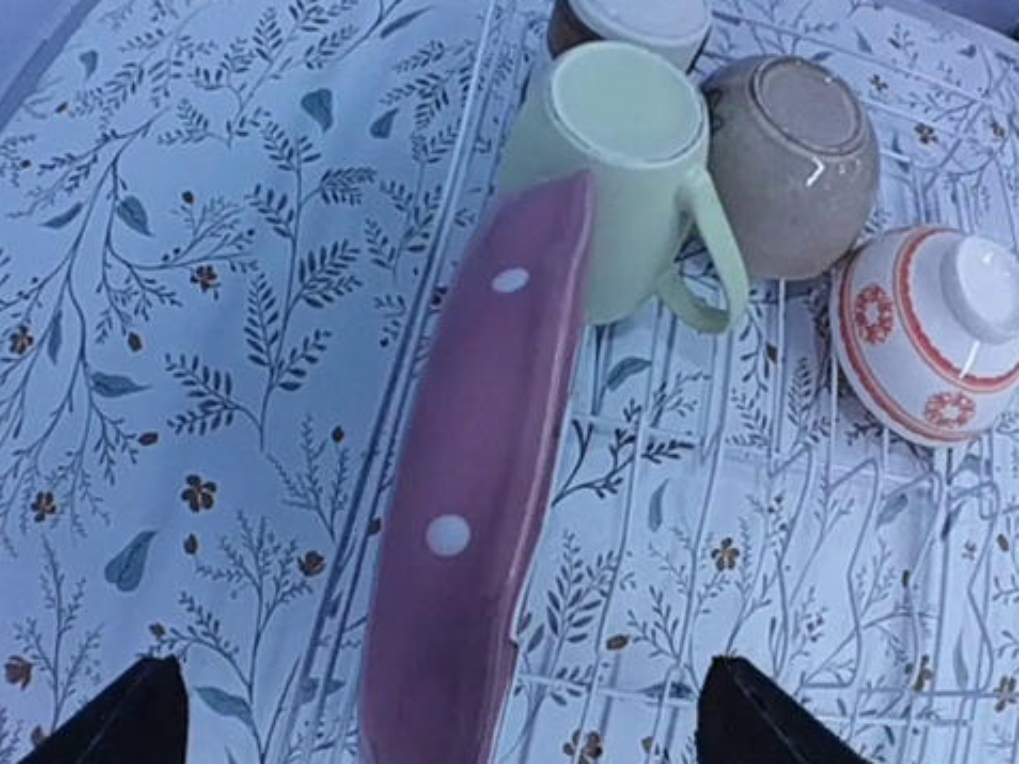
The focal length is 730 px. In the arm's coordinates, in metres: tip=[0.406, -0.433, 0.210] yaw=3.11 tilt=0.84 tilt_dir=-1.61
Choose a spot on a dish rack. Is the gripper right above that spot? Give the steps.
Dish rack: pixel (928, 594)
Going straight down, the gripper lands at: (441, 689)
Offset right in the image ~ 0.237 m
Offset up in the image ~ 0.005 m
Image right, in the arm's axes = (cos(yaw), sin(yaw)) = (cos(3.11), sin(3.11)) = (-1.000, 0.032)
Image up, in the arm's axes = (-sin(yaw), cos(yaw)) = (-0.032, -1.000)
Move = offset right * image right + offset up * image up = 0.237 * (-1.000, 0.032) + 0.005 * (-0.032, -1.000) = (-0.237, 0.003) m
New position = tip + move = (0.406, -0.433) + (-0.237, 0.003) = (0.169, -0.430) m
Distance to move = sqrt((-0.237)**2 + 0.003**2) = 0.237 m
Lined up (within 0.02 m)? 0.237 >= 0.02, so no
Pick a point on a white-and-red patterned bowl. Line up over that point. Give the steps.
White-and-red patterned bowl: pixel (928, 299)
Going straight down, the gripper lands at: (441, 689)
Offset right in the image ~ 0.208 m
Offset up in the image ~ 0.129 m
Image right, in the arm's axes = (cos(yaw), sin(yaw)) = (cos(3.11), sin(3.11)) = (-1.000, 0.032)
Image up, in the arm's axes = (-sin(yaw), cos(yaw)) = (-0.032, -1.000)
Move = offset right * image right + offset up * image up = 0.208 * (-1.000, 0.032) + 0.129 * (-0.032, -1.000) = (-0.212, -0.122) m
New position = tip + move = (0.406, -0.433) + (-0.212, -0.122) = (0.194, -0.555) m
Distance to move = sqrt((-0.212)**2 + (-0.122)**2) = 0.245 m
Lined up to begin with (within 0.02 m)? 0.245 >= 0.02, so no
